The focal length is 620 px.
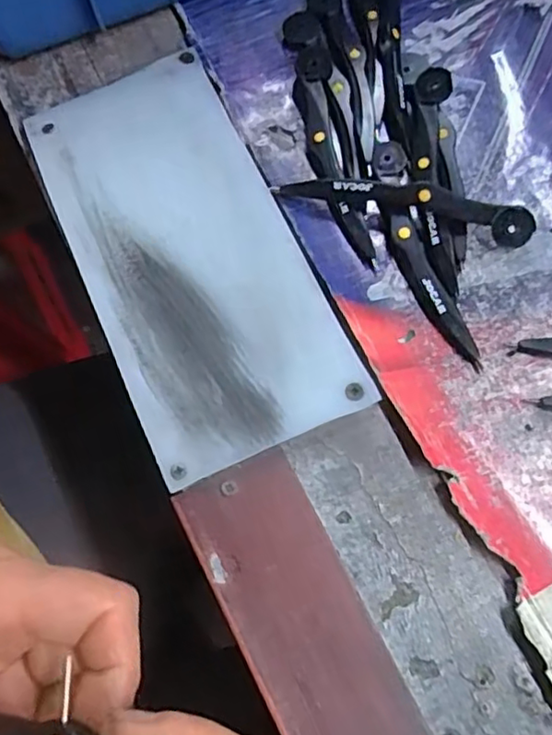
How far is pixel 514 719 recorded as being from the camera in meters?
0.229

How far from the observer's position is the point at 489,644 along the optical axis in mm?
238

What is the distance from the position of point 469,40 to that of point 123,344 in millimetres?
234

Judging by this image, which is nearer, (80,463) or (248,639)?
(248,639)

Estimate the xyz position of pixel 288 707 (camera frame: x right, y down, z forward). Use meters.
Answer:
(0.005, 0.128, 0.230)

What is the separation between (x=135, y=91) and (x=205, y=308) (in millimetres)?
121

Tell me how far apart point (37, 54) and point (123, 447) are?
0.245 meters

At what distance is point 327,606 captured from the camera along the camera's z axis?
0.787 feet

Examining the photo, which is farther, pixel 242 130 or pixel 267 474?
pixel 242 130

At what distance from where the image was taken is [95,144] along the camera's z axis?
0.299 meters

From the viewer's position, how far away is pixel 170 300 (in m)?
0.279

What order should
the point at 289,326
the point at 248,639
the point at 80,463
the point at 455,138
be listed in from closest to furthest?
1. the point at 248,639
2. the point at 289,326
3. the point at 455,138
4. the point at 80,463

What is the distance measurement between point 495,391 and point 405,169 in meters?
0.112

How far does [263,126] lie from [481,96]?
0.110 m

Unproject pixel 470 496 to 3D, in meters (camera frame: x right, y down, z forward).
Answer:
(0.079, 0.053, 0.250)

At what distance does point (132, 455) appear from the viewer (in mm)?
435

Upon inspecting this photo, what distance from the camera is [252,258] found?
28.2 centimetres

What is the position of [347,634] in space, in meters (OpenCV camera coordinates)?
(0.028, 0.103, 0.236)

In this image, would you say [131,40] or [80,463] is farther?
[80,463]

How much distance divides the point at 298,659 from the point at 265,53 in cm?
28.6

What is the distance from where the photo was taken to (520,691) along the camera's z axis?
0.232 metres

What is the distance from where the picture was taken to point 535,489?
0.828 ft

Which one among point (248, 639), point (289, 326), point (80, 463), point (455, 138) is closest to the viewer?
point (248, 639)
